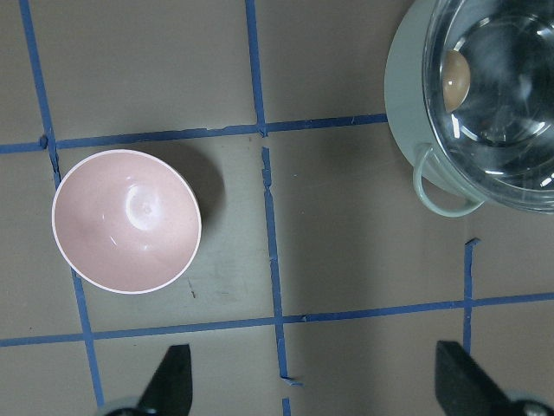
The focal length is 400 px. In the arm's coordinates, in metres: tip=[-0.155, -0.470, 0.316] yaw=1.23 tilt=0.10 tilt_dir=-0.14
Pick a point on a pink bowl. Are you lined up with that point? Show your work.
Pink bowl: pixel (127, 225)
Going straight down, the gripper lands at: (284, 204)
Error right in the picture: about -0.182 m
Error up in the picture: about -0.021 m
Picture right, in the arm's axes = (cos(yaw), sin(yaw)) = (cos(1.23), sin(1.23)) = (0.334, 0.942)
Picture up, in the arm's axes = (-sin(yaw), cos(yaw)) = (-0.942, 0.334)
Move = error right * picture right + error up * picture up = -0.182 * (0.334, 0.942) + (-0.021) * (-0.942, 0.334) = (-0.041, -0.178) m
Goal = tip + move = (-0.155, -0.470) + (-0.041, -0.178) = (-0.196, -0.648) m
Distance to move = sqrt((-0.041)^2 + (-0.178)^2) = 0.183 m
Lined up (within 0.02 m)? 0.183 >= 0.02, so no
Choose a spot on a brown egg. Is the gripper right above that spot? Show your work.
Brown egg: pixel (456, 74)
Going straight down, the gripper lands at: (284, 204)
Error right in the picture: about 0.165 m
Error up in the picture: about 0.138 m
Picture right, in the arm's axes = (cos(yaw), sin(yaw)) = (cos(1.23), sin(1.23)) = (0.334, 0.942)
Picture up, in the arm's axes = (-sin(yaw), cos(yaw)) = (-0.942, 0.334)
Move = error right * picture right + error up * picture up = 0.165 * (0.334, 0.942) + 0.138 * (-0.942, 0.334) = (-0.075, 0.202) m
Goal = tip + move = (-0.155, -0.470) + (-0.075, 0.202) = (-0.230, -0.268) m
Distance to move = sqrt((-0.075)^2 + 0.202^2) = 0.215 m
Lined up (within 0.02 m)? 0.215 >= 0.02, so no
